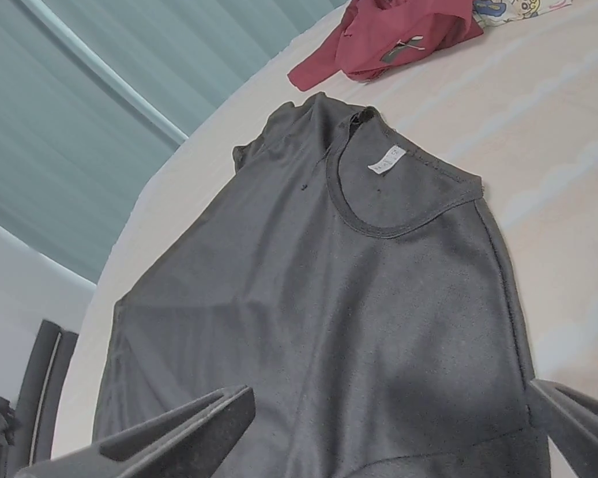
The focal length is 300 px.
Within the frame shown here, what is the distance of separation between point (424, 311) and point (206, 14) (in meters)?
1.698

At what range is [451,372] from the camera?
120 millimetres

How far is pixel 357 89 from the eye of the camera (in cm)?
37.5

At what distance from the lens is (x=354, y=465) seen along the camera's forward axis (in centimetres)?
12.8

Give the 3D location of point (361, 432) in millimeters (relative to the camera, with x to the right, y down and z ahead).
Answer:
(27, 101, 136)

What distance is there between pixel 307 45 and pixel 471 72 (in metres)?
0.768

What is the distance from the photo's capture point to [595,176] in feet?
0.358

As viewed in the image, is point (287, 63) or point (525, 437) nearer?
point (525, 437)

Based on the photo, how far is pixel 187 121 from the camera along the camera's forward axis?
165.3 cm

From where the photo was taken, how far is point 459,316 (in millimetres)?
131

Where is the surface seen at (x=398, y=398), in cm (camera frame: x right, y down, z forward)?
(4.6, 8.0, 13.2)

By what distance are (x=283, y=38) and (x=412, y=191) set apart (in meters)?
1.552

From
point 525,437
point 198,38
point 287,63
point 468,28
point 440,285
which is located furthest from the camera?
point 198,38

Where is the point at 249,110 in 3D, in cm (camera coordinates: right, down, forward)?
(-13.7, -32.8, 75.9)

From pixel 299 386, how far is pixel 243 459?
2.87 inches

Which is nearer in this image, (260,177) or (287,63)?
(260,177)

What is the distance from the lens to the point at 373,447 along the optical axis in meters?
0.127

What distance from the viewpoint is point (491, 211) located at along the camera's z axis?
15.1 centimetres

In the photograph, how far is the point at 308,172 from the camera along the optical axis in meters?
0.313

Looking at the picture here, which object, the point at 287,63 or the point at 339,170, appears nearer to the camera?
the point at 339,170

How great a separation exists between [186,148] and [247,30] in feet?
2.267

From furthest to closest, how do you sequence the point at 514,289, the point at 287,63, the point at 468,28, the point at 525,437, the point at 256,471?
1. the point at 287,63
2. the point at 468,28
3. the point at 256,471
4. the point at 514,289
5. the point at 525,437

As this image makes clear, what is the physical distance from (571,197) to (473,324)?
3.57 inches
